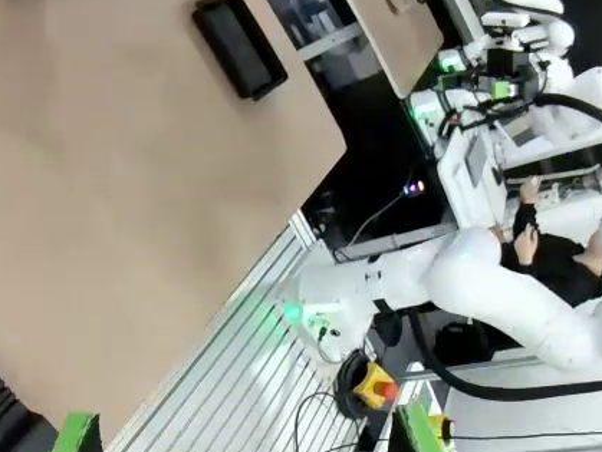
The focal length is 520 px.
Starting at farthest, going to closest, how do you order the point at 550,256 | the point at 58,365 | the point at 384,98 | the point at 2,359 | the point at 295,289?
the point at 550,256
the point at 384,98
the point at 295,289
the point at 58,365
the point at 2,359

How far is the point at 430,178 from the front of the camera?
6.639 feet

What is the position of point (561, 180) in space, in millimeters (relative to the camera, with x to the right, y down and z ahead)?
(2759, -530, 5061)

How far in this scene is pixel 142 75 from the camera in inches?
26.38

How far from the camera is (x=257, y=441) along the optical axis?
876mm

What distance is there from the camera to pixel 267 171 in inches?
33.34

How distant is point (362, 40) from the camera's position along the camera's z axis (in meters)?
2.002

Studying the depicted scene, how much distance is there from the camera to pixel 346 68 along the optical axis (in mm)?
3085

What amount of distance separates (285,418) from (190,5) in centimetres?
76.5

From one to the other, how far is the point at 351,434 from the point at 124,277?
0.767m

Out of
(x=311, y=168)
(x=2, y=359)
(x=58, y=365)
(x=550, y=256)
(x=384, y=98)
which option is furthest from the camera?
(x=550, y=256)

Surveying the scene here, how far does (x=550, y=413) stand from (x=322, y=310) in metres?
2.729

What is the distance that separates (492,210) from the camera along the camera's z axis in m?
2.624

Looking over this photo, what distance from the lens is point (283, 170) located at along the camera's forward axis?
2.902ft

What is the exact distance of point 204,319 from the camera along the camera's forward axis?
2.129 ft

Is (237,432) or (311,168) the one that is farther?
(311,168)

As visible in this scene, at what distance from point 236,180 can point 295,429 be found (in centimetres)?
51.1

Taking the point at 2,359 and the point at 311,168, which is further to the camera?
the point at 311,168

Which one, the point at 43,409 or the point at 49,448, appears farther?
the point at 43,409

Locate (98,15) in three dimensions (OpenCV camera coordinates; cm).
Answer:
(-26.5, -29.2, 62.9)

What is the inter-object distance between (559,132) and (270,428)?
75.4cm

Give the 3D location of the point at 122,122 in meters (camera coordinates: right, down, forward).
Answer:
(-0.221, -0.134, 0.623)

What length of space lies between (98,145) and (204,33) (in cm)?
31.6
